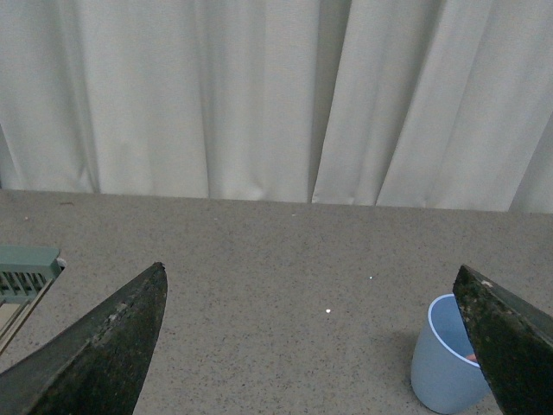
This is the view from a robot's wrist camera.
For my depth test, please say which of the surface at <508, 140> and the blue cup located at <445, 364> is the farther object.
surface at <508, 140>
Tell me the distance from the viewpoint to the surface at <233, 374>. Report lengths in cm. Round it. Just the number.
37
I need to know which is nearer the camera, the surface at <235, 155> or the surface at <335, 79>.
surface at <335, 79>
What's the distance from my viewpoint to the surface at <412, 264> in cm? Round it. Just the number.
54
